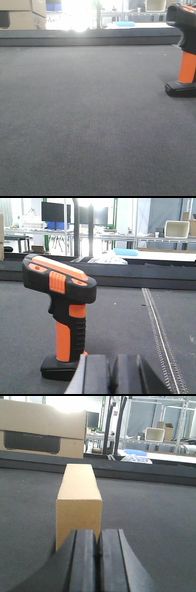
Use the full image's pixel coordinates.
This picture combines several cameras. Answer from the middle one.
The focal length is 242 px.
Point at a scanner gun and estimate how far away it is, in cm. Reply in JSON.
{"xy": [67, 319], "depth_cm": 34.9}
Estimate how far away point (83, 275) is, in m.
0.338
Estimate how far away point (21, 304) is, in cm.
69.8
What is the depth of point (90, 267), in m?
0.924
